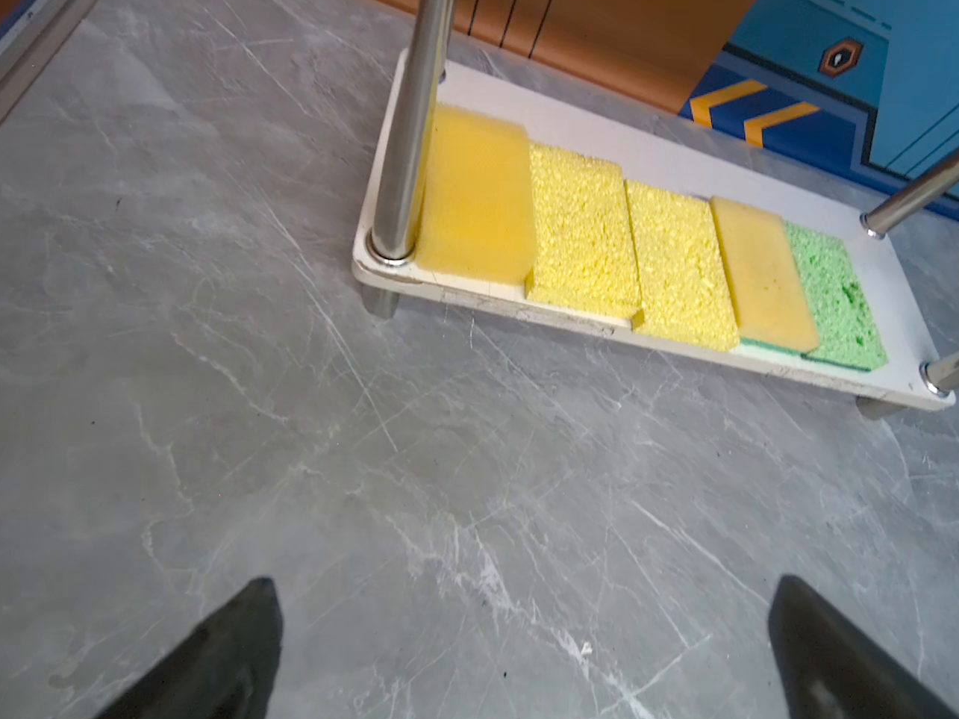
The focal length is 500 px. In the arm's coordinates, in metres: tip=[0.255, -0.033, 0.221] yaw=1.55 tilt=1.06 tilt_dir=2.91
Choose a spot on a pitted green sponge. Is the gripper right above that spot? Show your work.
Pitted green sponge: at (833, 296)
Going straight down, the gripper lands at: (381, 639)
Offset right in the image ≈ 0.312 m
Offset up in the image ≈ 0.217 m
Image right, in the arm's axes = (cos(yaw), sin(yaw)) = (cos(1.55), sin(1.55)) = (0.021, 1.000)
Image up, in the arm's axes = (-sin(yaw), cos(yaw)) = (-1.000, 0.021)
Move = offset right · image right + offset up · image up = 0.312 · (0.021, 1.000) + 0.217 · (-1.000, 0.021) = (-0.210, 0.317) m
New position = tip + move = (0.255, -0.033) + (-0.210, 0.317) = (0.045, 0.284) m
Distance to move = √((-0.210)² + 0.317²) = 0.380 m
Lined up (within 0.02 m)? 0.380 ≥ 0.02, so no
